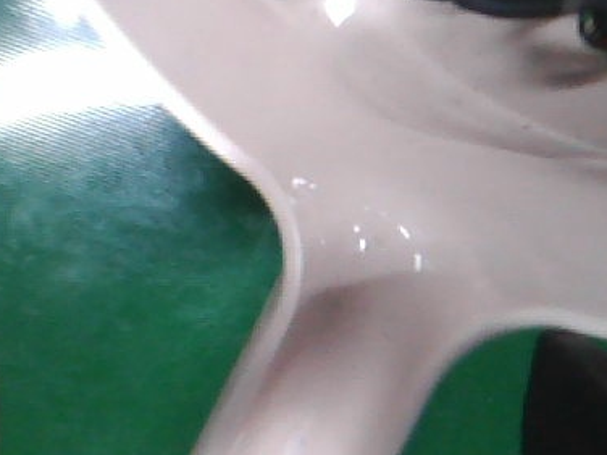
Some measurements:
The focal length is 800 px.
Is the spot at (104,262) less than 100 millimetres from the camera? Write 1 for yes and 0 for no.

0

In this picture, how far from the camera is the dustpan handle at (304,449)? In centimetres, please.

18.2 centimetres

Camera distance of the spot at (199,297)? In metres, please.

0.199 metres

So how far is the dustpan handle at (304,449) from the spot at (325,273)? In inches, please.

2.4 inches

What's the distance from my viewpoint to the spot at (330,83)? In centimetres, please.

17.0 centimetres

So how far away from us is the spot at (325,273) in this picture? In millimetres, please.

138 millimetres

